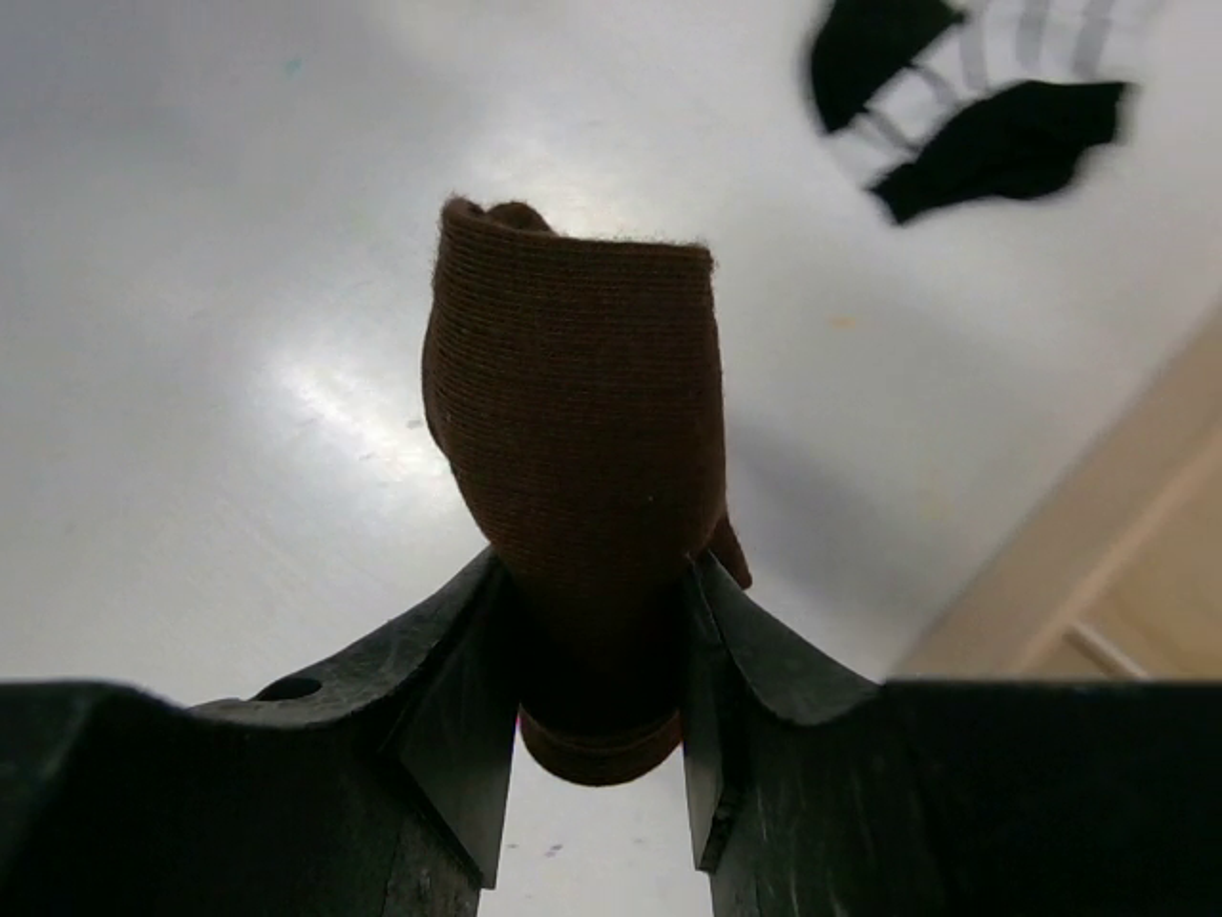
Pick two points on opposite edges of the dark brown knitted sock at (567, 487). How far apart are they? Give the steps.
Actual size ≈ 4.0 cm
Endpoints: (467, 500), (725, 468)
Size in pixels = √((725 - 467)² + (500 - 468)²) = 260 px
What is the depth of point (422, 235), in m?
0.260
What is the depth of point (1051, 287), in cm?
24.8
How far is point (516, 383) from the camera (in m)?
0.103
